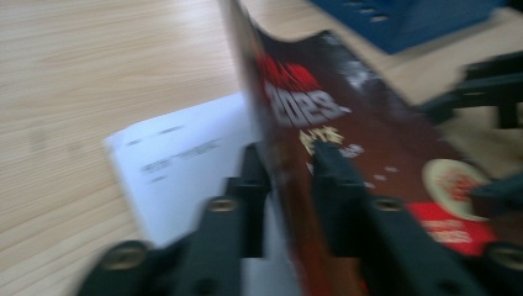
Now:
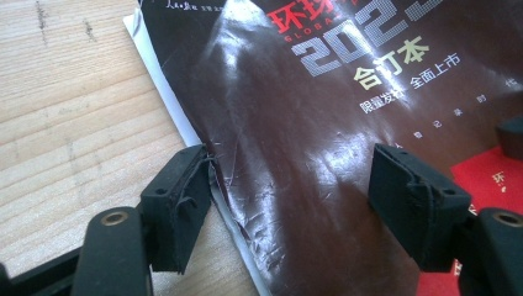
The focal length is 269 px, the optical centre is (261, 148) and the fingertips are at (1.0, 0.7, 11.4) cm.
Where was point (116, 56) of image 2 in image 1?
[93, 170]
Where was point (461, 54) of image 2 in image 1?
[365, 148]
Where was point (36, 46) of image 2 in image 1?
[30, 166]
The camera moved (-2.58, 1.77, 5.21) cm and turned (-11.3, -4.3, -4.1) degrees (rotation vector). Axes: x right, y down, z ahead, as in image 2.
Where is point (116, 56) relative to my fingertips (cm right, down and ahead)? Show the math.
In image 1: (93, 170)
Lens distortion: small
Without the rotation = (93, 170) rotated by (11.3, 4.3, 4.1) degrees = (120, 106)
Shift in y = 106 - 56 = 50 px
Pixels from centre = 106 - 148 = -42 px
Depth = (focal length * move down - pixels from centre * move ahead) / shift = (269 * 1.77 - (-42) * 5.21) / 50 = (476.13 - (-218.82)) / 50 = 694.95 / 50 = 13.9 cm
Right of the camera = (x - centre x) * depth / focal length = (116 - 261) * 13.9 / 269 = -7.5 cm
Down from the camera = (y - centre y) * depth / focal length = (56 - 148) * 13.9 / 269 = -4.8 cm
Offset = (right, down, depth) - fingertips = (-7.5, -4.8, 13.9) - (1.0, 0.7, 11.4) = (-8.5, -5.5, 2.5) cm
Between the fingers? no
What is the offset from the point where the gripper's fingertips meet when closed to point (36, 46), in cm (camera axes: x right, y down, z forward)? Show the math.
In image 1: (30, 166)
Lens distortion: small
Without the rotation = (30, 166) rotated by (11.3, 4.3, 4.1) degrees = (62, 98)
Shift in y = 98 - 46 = 52 px
Pixels from centre = 98 - 148 = -50 px
Depth = (focal length * move down - pixels from centre * move ahead) / shift = (269 * 1.77 - (-50) * 5.21) / 52 = (476.13 - (-260.5)) / 52 = 736.63 / 52 = 14.2 cm
Right of the camera: about -12.0 cm
Down from the camera: about -5.5 cm
Offset = (right, down, depth) - fingertips = (-12.0, -5.5, 14.2) - (1.0, 0.7, 11.4) = (-13.0, -6.2, 2.8) cm
Between the fingers? no
